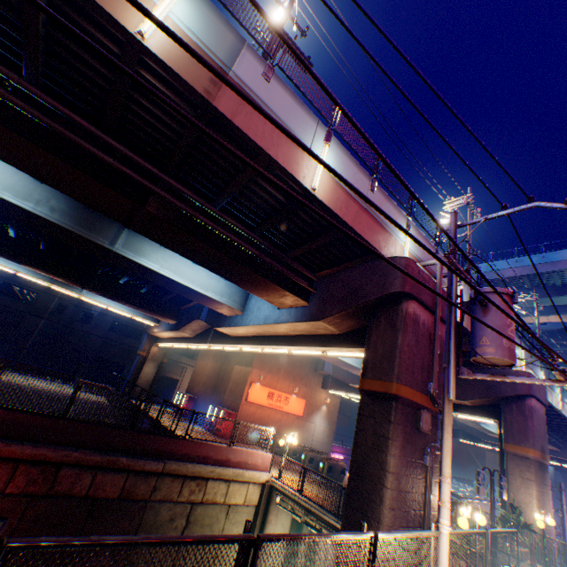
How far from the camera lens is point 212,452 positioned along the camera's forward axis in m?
13.8

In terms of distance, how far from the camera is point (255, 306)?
51.2ft

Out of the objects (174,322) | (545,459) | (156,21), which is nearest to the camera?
(156,21)

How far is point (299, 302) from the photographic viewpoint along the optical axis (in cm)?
1245

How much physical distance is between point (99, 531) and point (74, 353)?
33.7 meters

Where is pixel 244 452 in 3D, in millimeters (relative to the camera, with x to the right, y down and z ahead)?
(-2058, 8809, 14797)

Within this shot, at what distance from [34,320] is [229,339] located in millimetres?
31057

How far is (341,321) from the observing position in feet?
36.7

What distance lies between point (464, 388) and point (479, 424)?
22894mm

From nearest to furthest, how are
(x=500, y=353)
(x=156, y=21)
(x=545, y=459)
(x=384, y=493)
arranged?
(x=156, y=21), (x=500, y=353), (x=384, y=493), (x=545, y=459)

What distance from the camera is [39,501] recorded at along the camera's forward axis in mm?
9695

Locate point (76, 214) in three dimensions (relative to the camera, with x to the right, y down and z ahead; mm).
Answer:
(-8773, -2912, 12023)

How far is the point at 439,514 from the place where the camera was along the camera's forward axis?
5.52 meters

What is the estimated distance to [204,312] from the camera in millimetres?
21094

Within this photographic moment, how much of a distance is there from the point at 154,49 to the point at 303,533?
28.6ft

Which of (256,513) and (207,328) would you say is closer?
(256,513)

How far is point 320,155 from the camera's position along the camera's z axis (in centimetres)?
866

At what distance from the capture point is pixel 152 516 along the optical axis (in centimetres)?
1168

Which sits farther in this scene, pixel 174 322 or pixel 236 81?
pixel 174 322

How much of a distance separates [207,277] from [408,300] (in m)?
10.2

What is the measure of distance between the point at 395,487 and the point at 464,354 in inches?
526

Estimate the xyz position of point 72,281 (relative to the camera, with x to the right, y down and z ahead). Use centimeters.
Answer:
(-1571, -16, 2108)

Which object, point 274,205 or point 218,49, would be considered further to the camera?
point 274,205
